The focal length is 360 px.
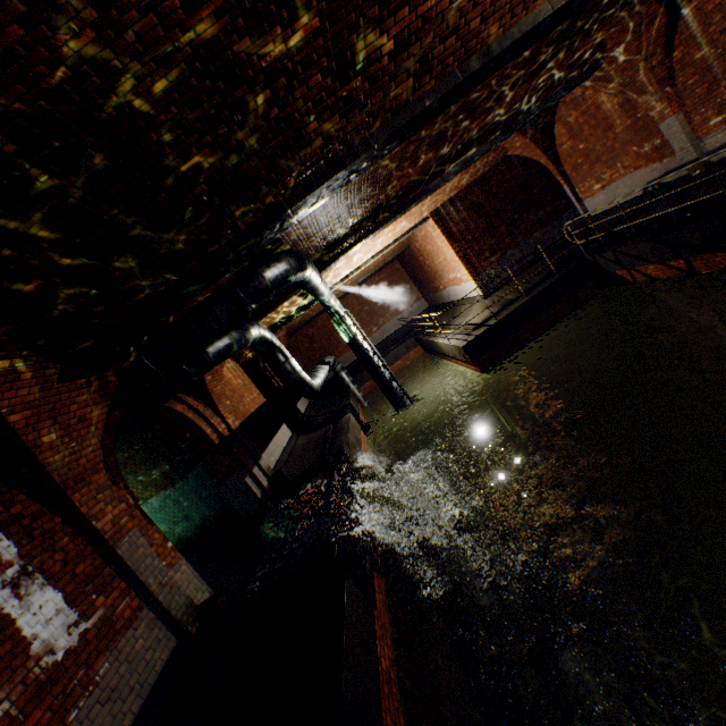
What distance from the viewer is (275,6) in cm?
241

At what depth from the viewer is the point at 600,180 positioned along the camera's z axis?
12.5 metres

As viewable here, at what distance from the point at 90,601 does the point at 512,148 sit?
1634cm

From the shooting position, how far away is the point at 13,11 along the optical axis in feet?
5.27

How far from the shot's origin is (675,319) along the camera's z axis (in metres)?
10.4

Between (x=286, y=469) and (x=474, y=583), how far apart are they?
592cm

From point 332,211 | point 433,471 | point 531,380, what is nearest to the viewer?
point 332,211

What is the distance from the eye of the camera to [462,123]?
293 inches

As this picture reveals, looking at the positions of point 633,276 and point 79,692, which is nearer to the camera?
point 79,692

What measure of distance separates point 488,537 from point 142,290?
11.4 m

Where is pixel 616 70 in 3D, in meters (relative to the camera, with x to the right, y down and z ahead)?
(6.35, -7.32, 9.09)

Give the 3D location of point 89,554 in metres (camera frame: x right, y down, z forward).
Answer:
(-3.50, 2.44, 4.63)

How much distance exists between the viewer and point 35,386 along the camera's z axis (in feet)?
13.6

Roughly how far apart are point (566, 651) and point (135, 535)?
327 inches

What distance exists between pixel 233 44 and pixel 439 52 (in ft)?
7.97

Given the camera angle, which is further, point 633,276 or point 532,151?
point 532,151

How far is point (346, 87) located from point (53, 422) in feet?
16.7

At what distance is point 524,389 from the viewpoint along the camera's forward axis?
41.0 feet

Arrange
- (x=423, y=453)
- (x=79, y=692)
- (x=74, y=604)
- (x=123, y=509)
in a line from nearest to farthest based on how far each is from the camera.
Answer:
(x=79, y=692)
(x=74, y=604)
(x=123, y=509)
(x=423, y=453)

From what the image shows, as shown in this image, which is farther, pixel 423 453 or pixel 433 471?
pixel 423 453

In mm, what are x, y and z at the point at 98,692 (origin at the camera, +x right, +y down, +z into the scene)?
(-2792, 3473, 3826)

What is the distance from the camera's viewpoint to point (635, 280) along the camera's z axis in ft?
35.4

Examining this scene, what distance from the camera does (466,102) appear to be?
655 cm
